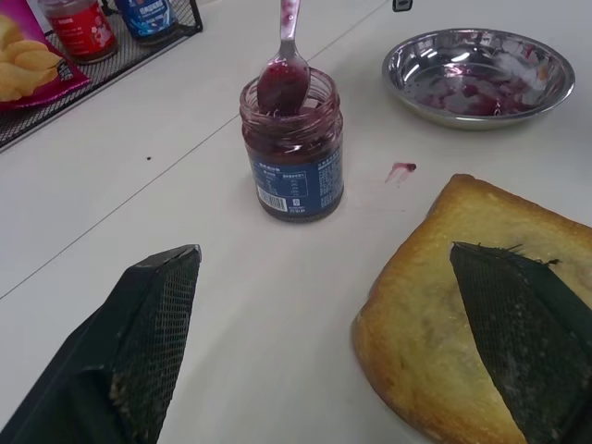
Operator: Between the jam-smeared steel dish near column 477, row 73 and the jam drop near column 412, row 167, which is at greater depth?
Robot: The jam-smeared steel dish is more distant.
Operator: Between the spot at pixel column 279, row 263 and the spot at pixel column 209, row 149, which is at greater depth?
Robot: The spot at pixel column 209, row 149 is more distant.
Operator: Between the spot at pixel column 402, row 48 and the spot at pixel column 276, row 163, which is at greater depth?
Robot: The spot at pixel column 402, row 48 is more distant.
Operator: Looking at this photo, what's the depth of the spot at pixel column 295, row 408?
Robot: 16.9cm or so.
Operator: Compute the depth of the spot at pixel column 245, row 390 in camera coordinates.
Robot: About 17.6cm from the camera.
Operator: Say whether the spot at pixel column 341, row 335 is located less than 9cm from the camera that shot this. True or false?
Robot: false
